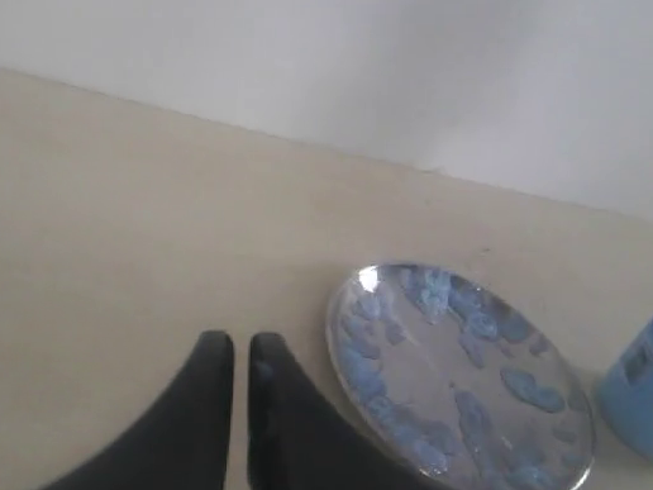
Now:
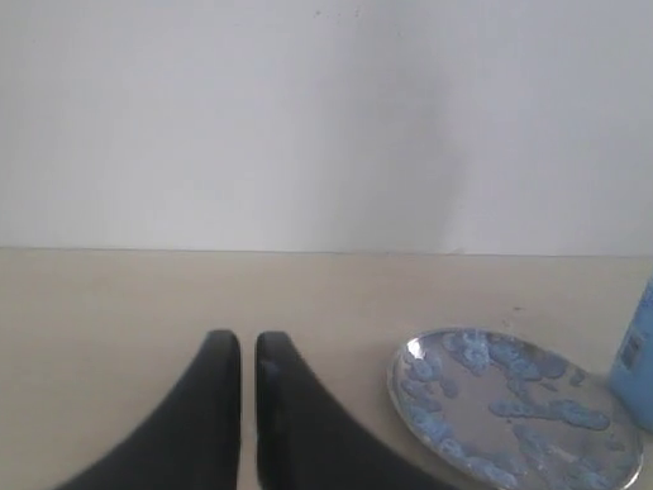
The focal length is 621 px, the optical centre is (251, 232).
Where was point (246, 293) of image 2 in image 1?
[181, 169]
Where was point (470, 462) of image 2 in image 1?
[398, 431]
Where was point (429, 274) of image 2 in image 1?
[399, 190]
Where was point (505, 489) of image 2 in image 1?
[428, 472]
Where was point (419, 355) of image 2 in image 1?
[370, 287]
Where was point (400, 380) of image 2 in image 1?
[341, 314]
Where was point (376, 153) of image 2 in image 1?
[377, 30]
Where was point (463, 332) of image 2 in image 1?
[426, 269]
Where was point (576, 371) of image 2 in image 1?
[539, 339]
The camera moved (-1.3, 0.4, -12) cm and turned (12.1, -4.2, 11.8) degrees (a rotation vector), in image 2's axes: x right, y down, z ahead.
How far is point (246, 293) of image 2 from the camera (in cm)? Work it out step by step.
In image 1: (181, 169)
Lens distortion: small
Without the rotation = (181, 169) rotated by (-12.1, 4.2, -11.8) degrees = (229, 311)
Disparity in y = 311 - 293 = 18 px
Pixels from centre = 311 - 232 = 79 px
Depth = (focal length * move down - pixels from centre * move ahead) / disparity = (621 * 0.4 - 79 * (-12)) / 18 = (248.4 - (-948)) / 18 = 1196.4 / 18 = 66.5 cm
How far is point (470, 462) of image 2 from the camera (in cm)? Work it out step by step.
In image 1: (398, 431)
Lens distortion: small
Without the rotation = (398, 431) rotated by (-12.1, 4.2, -11.8) degrees = (520, 550)
Disparity in y = 550 - 462 = 88 px
Pixels from centre = 550 - 232 = 318 px
Depth = (focal length * move down - pixels from centre * move ahead) / disparity = (621 * 0.4 - 318 * (-12)) / 88 = (248.4 - (-3816)) / 88 = 4064.4 / 88 = 46.2 cm
